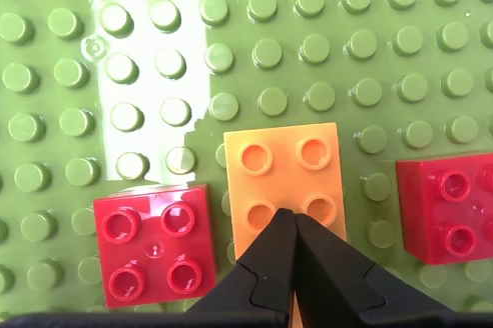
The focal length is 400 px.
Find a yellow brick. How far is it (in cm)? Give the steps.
Position in the image: (285, 165)
Opposite edges: (230, 194), (341, 185)
Apparent size = sqrt((341 - 230)**2 + (194 - 185)**2) = 111 px
Actual size ~ 2.9 cm
Depth = focal length * actual size / apparent size = 400 * 2.9 / 111 = 10.5 cm
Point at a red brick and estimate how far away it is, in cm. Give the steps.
Position in the image: (154, 242)
Opposite edges: (149, 189), (163, 301)
Apparent size = sqrt((163 - 149)**2 + (301 - 189)**2) = 113 px
Actual size ~ 2.9 cm
Depth = focal length * actual size / apparent size = 400 * 2.9 / 113 = 10.3 cm
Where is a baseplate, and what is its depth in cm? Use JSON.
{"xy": [385, 20], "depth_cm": 11.4}
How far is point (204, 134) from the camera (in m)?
0.116
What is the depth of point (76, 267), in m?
0.117
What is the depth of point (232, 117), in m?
0.114
